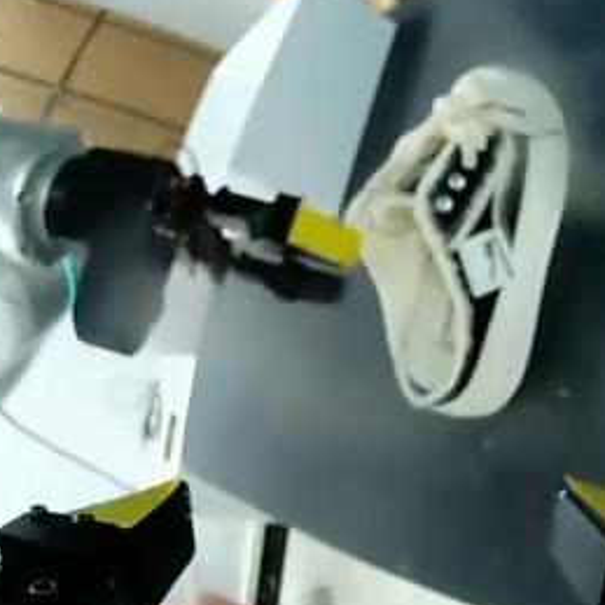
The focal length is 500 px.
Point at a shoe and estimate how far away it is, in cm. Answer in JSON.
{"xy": [456, 218], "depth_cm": 28.0}
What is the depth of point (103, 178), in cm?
24.6
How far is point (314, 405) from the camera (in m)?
0.493
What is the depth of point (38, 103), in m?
1.239
